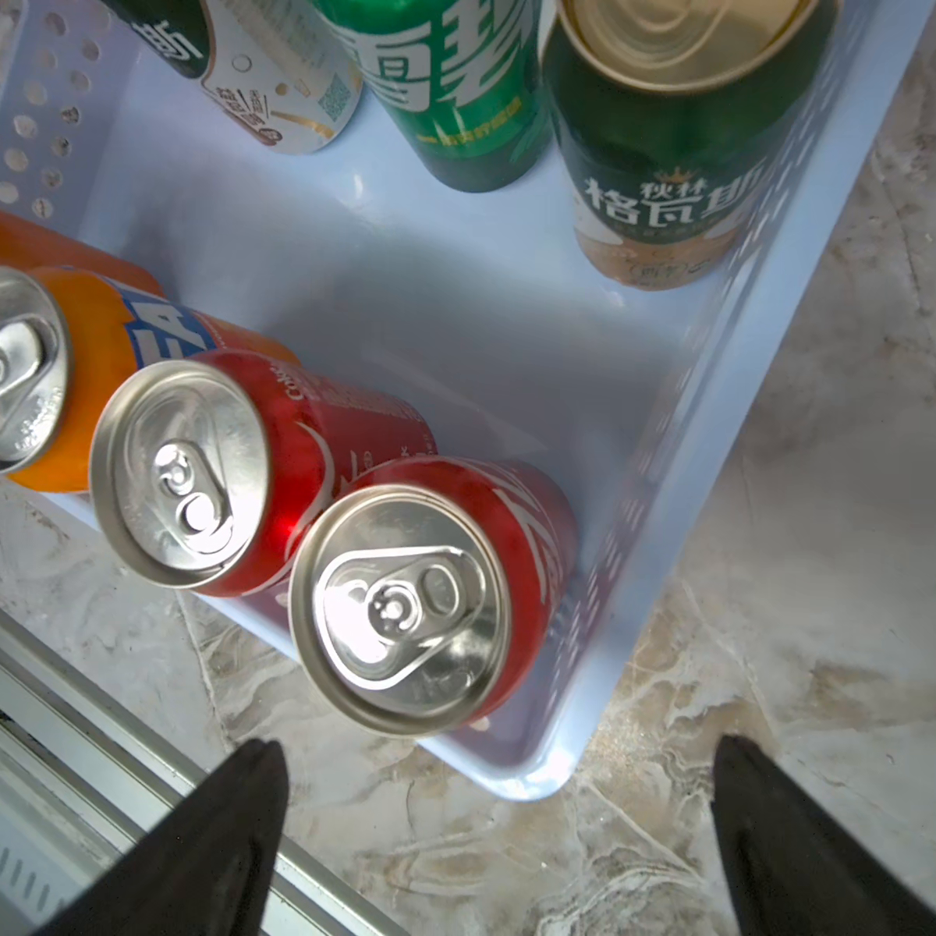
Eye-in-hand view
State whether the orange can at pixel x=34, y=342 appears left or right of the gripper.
Looks like left.
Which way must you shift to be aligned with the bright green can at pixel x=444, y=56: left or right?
Confirmed: left.
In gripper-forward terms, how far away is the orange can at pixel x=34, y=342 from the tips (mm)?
That'd be 79 millimetres.
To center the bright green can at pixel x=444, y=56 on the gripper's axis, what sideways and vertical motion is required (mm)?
Go 17 millimetres left and 118 millimetres up.
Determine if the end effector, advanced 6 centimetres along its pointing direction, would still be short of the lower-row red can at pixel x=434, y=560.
No.
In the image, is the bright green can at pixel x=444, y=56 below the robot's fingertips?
No.
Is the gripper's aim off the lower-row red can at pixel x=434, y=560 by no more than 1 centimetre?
No.
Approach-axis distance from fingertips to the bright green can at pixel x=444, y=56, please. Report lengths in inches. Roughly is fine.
Estimated 5 inches.
